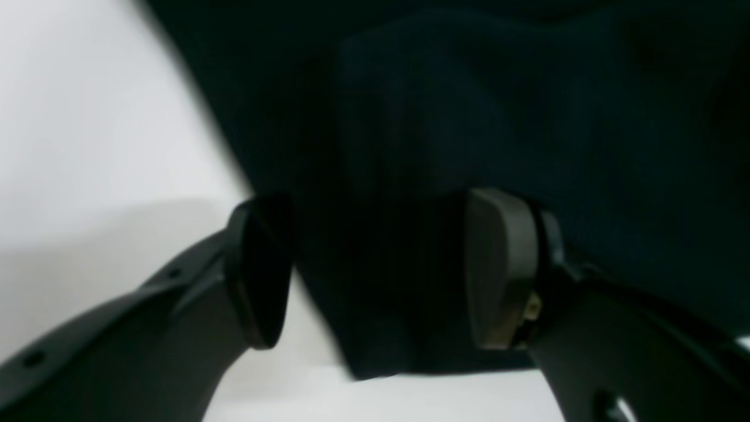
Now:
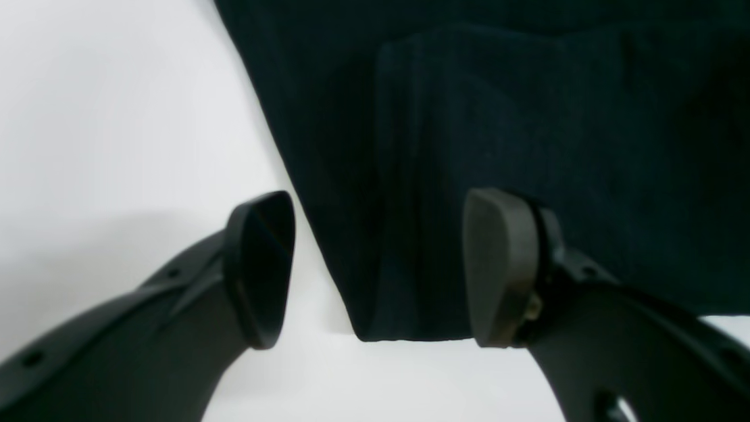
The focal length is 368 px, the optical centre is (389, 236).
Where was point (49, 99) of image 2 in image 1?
[18, 21]
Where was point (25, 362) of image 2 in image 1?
on the gripper
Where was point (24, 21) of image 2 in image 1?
out of view
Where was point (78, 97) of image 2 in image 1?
[54, 17]
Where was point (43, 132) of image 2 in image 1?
[13, 63]
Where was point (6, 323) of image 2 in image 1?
out of view
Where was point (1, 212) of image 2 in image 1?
out of view
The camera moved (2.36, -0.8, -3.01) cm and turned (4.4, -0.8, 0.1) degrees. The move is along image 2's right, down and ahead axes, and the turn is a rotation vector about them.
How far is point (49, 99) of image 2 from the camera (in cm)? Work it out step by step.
In image 1: (18, 21)
Lens distortion: too large to triangulate
Depth by eye ≈ 20.2 cm
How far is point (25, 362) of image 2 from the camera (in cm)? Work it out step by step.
In image 1: it moves with the camera, so can't triangulate
Depth by eye ≈ 5.2 cm
